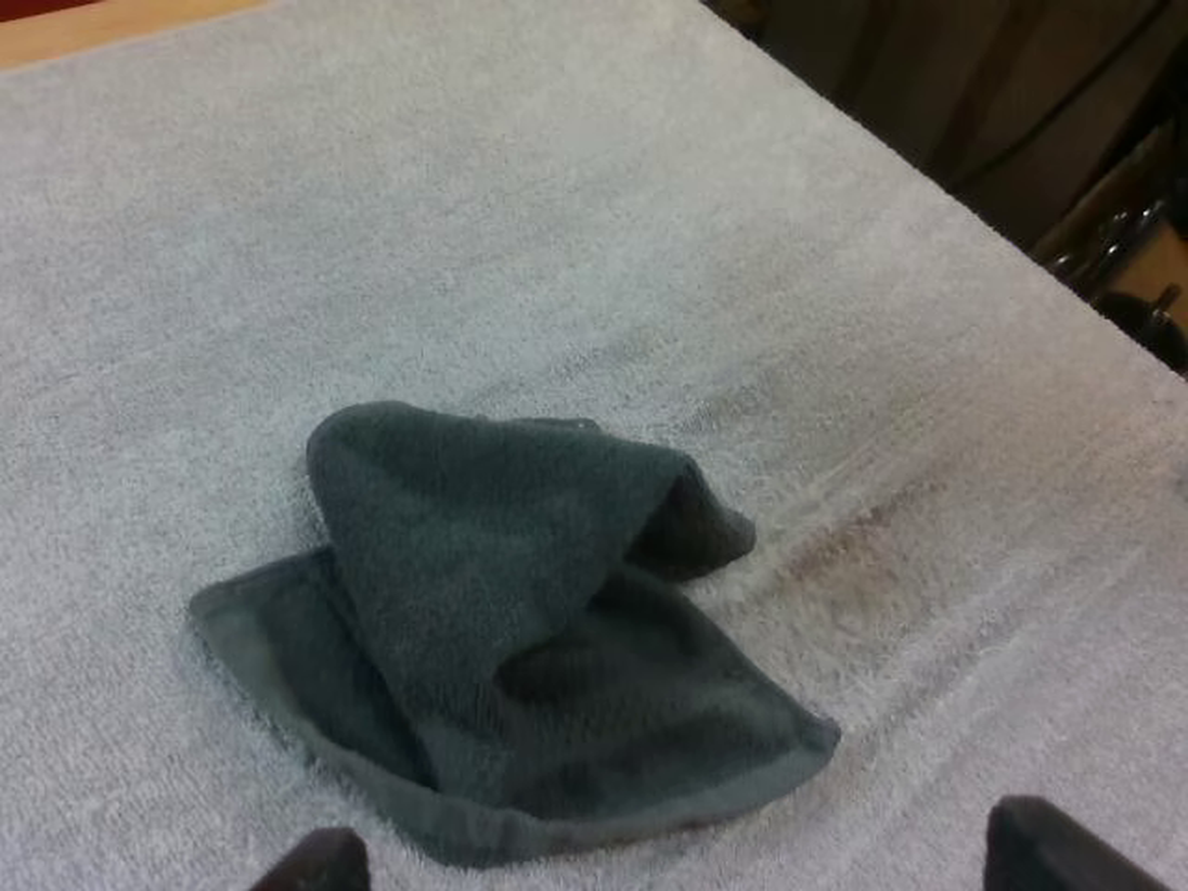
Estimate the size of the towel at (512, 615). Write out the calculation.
True span ≈ 18.6 cm
Endpoints: (310, 440), (739, 812)
Apparent span = √((739 − 310)² + (812 − 440)²) = 568 px
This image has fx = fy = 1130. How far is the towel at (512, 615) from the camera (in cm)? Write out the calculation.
Depth = focal length × true span / apparent span = 1130 × 18.6 / 568 = 37.0 cm
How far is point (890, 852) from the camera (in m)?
0.34
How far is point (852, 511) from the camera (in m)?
0.43
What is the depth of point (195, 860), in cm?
29.8
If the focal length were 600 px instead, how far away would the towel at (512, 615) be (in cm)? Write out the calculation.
Depth = focal length × true span / apparent span = 600 × 18.6 / 568 = 19.6 cm
